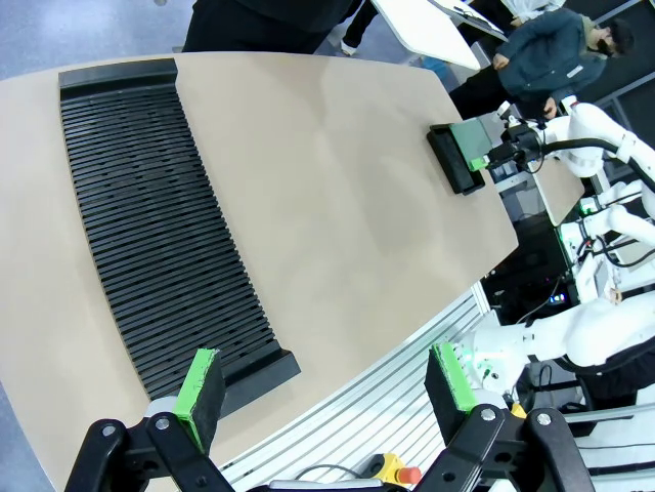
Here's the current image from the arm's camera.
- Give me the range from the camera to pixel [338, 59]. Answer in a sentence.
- In camera coordinates, pixel [338, 59] has a depth of 76.1 cm.
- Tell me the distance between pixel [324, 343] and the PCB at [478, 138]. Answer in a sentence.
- The distance separating pixel [324, 343] and the PCB at [478, 138] is roughly 60.8 cm.
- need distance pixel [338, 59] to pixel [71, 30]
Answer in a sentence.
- The vector from pixel [338, 59] to pixel [71, 30] has a length of 148.3 cm.
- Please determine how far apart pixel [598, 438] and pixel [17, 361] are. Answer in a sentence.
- The 3D distance between pixel [598, 438] and pixel [17, 361] comes to 374.0 cm.
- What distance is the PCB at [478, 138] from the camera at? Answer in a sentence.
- The depth at the PCB at [478, 138] is 80.9 cm.
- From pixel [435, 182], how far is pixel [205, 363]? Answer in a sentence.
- The vector from pixel [435, 182] to pixel [205, 363] has a length of 79.2 cm.
